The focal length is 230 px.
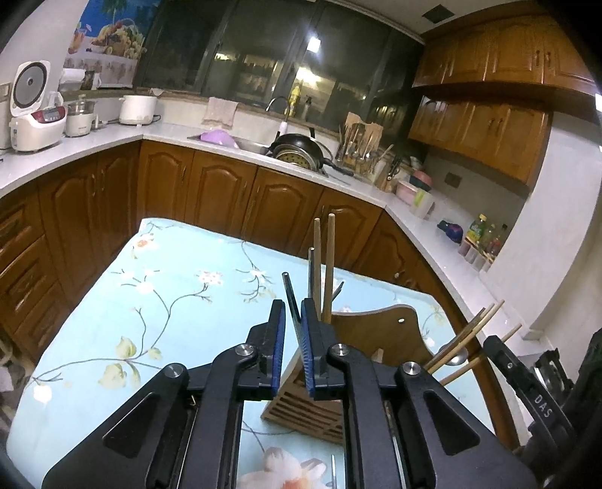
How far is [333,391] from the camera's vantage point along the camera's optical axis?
63 mm

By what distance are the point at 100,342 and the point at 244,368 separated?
28.4 centimetres

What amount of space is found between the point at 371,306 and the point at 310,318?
0.413 metres

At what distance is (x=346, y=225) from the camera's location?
1275mm

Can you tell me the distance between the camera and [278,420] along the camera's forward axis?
0.211 metres

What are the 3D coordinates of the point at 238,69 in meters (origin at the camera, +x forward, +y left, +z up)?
(1.384, 0.396, 1.388)

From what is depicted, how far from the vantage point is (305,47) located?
130.0 cm

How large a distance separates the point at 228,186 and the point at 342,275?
0.872m

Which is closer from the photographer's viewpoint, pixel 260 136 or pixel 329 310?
pixel 329 310

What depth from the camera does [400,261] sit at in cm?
93.6

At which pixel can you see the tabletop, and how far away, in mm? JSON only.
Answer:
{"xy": [169, 309], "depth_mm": 307}

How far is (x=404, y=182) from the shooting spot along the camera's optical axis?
1.493 meters

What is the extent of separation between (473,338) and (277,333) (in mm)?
661

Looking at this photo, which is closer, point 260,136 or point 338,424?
point 338,424

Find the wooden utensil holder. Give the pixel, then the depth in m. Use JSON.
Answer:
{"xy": [376, 331], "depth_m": 0.196}

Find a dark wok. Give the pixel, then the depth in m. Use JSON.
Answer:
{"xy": [300, 140], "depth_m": 1.186}

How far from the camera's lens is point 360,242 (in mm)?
1329

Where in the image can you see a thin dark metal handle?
[289,288]

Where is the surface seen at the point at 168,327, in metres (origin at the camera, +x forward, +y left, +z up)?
(0.280, 0.170, -0.113)

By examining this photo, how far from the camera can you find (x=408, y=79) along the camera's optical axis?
137.5 centimetres

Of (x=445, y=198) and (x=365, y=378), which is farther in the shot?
(x=445, y=198)
